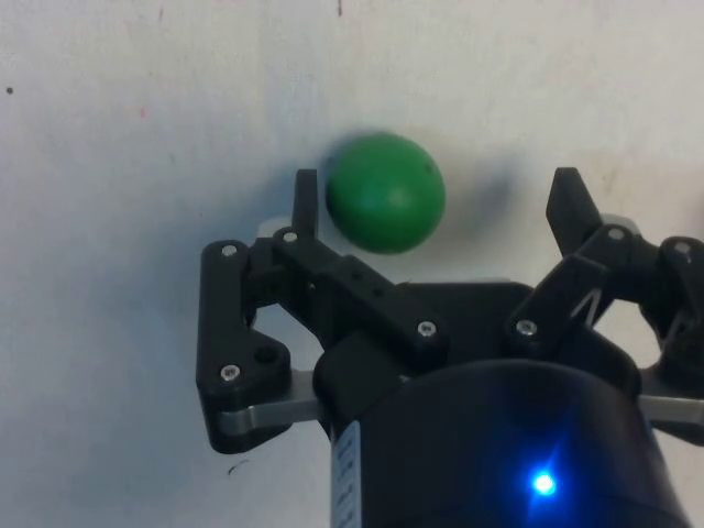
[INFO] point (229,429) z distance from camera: 15 centimeters.
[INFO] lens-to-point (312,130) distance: 25 centimeters.
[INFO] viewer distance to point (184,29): 22 centimeters.
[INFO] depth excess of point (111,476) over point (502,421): 25 centimeters.
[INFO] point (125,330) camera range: 30 centimeters.
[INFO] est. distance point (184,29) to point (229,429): 14 centimeters.
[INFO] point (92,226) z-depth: 26 centimeters.
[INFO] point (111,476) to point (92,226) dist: 16 centimeters.
